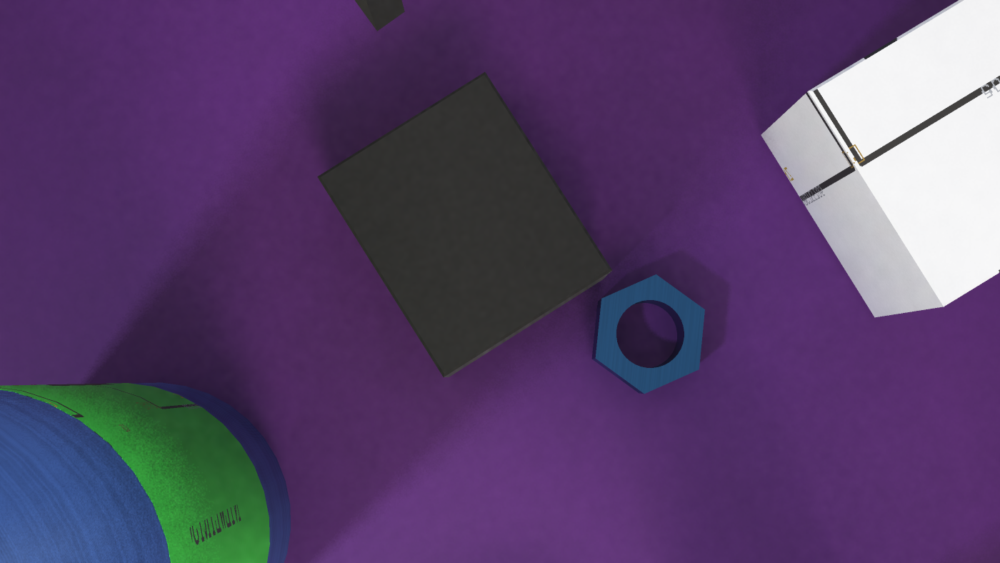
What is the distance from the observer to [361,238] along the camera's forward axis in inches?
15.68

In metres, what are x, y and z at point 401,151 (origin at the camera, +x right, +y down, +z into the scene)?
(-0.029, -0.038, 0.400)

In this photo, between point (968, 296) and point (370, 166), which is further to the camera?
point (968, 296)

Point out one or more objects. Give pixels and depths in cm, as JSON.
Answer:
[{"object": "box", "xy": [465, 225], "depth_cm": 39.8}]

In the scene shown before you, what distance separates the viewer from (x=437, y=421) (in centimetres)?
43.6

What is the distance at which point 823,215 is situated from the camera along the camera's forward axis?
1.397ft

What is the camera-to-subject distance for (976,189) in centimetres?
37.0

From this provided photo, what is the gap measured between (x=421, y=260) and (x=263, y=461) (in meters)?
0.079

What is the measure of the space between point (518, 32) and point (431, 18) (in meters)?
0.029

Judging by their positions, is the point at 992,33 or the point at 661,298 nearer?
the point at 992,33

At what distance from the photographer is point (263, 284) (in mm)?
439

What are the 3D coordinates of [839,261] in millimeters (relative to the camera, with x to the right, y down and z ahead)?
(109, -7, 438)

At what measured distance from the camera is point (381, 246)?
15.67 inches

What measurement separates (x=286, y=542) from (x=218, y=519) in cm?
10.2

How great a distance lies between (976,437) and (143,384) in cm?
25.9

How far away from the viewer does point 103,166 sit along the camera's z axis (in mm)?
441

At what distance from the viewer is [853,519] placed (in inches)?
17.06

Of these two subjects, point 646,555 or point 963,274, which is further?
point 646,555
